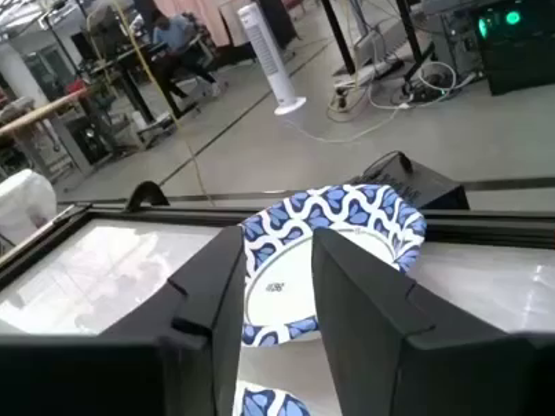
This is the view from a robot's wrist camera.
Looking at this photo, what's the depth of the blue-patterned bowl at 364,211, in millimeters? Leave out the unit.

298

left or right to line up w/ the blue-patterned bowl at 364,211?

right

